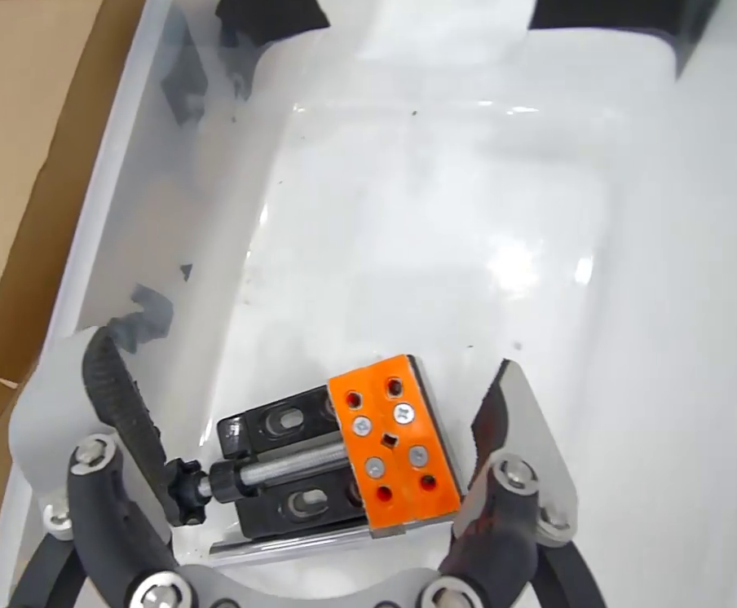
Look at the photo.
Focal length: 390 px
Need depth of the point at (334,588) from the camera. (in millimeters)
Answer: 173 mm
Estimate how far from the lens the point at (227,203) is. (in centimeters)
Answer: 20.9 cm
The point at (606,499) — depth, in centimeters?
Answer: 16.9 cm
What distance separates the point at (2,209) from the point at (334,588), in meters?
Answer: 0.276 m
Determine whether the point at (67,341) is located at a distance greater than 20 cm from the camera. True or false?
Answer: false
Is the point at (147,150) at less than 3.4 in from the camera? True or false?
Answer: false
